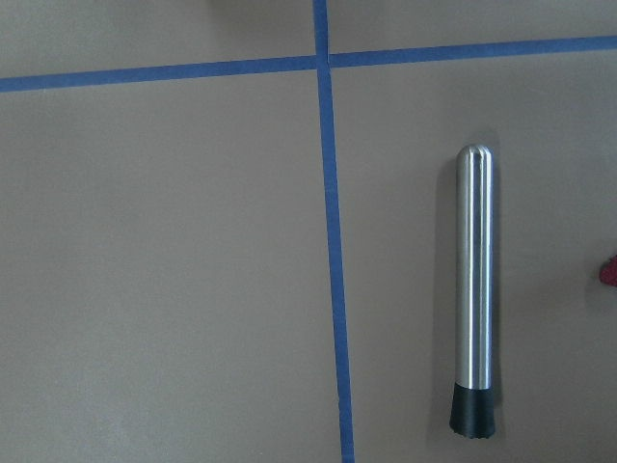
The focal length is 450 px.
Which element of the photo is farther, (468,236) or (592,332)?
(592,332)

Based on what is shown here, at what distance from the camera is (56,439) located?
35.0 cm

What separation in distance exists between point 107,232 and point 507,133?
304 mm

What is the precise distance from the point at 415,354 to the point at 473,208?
11.8 cm

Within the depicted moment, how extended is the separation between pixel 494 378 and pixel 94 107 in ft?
1.19

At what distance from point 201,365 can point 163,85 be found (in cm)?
21.0

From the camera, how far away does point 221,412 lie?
1.139 ft

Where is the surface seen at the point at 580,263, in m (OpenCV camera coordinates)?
(0.203, 0.022, 0.335)

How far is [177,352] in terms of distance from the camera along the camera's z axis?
0.34 meters

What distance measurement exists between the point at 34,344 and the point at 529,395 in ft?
1.26

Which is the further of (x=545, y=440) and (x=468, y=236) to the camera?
(x=545, y=440)

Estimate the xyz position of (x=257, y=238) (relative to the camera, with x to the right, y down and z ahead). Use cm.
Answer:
(-3.8, 0.3, 33.5)

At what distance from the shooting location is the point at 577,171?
32.9 centimetres

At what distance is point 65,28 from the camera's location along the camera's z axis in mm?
322

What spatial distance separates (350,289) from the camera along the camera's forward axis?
1.108ft

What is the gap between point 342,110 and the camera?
32.6 centimetres

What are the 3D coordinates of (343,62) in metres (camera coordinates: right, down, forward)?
(0.025, -0.124, 0.323)

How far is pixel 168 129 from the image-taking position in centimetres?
32.8

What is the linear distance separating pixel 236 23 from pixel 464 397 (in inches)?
12.42

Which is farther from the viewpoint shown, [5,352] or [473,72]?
[5,352]

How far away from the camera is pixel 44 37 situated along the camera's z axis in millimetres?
323
